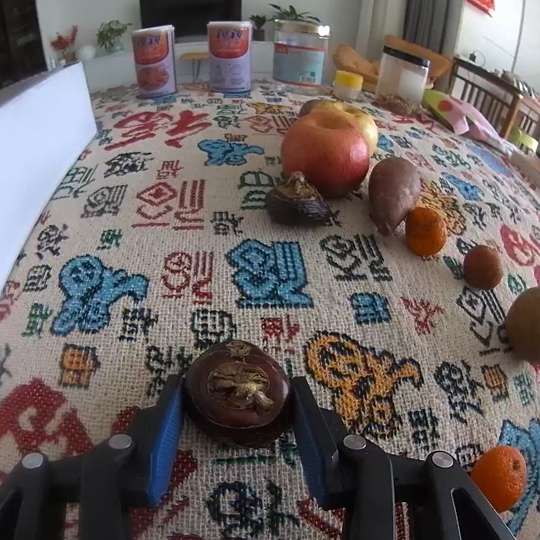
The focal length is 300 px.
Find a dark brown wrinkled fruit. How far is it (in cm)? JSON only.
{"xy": [237, 388], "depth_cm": 10.4}
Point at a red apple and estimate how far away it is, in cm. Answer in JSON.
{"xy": [321, 146], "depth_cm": 17.2}
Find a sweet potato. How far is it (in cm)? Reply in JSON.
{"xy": [395, 182], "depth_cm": 17.0}
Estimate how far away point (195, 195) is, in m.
0.210
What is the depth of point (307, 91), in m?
0.377
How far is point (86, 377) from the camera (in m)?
0.130
